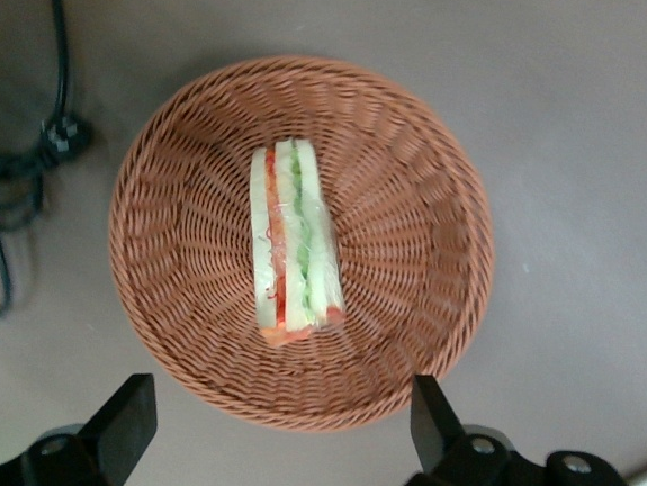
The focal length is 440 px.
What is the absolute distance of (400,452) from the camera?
0.423 metres

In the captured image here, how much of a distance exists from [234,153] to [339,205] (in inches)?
3.77

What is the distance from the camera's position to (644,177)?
1.105ft

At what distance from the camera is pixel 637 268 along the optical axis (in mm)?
354

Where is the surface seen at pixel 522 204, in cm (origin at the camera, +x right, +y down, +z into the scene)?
(16.0, -3.1, 35.1)

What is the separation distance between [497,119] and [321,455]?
349 millimetres

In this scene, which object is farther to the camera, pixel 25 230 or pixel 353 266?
pixel 25 230

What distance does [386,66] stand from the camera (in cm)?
33.7

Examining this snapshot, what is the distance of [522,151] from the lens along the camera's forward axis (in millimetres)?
341

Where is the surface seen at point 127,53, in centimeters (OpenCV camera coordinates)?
(-16.2, -15.7, 35.7)

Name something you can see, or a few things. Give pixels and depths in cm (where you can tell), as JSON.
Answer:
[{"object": "basket", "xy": [416, 190], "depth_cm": 34.8}, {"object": "black cable", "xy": [12, 190]}, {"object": "sandwich", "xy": [294, 241], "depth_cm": 28.4}]

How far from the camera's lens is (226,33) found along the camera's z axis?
344 millimetres

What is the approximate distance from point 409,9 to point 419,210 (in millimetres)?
152

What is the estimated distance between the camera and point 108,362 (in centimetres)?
43.5

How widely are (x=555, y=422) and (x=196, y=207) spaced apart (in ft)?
1.227

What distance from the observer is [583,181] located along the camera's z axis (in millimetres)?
342

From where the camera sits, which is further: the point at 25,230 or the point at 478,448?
the point at 25,230

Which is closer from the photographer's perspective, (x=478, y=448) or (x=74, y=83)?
(x=478, y=448)
